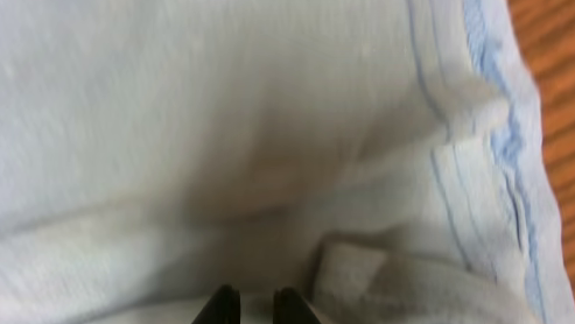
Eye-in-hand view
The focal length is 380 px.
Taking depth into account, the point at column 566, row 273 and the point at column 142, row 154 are 14 cm apart.
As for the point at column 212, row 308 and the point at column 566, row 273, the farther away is the point at column 566, row 273.
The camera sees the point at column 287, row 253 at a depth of 12 cm.
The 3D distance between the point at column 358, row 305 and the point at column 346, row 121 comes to 5 cm.
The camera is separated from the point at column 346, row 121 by 12 cm.
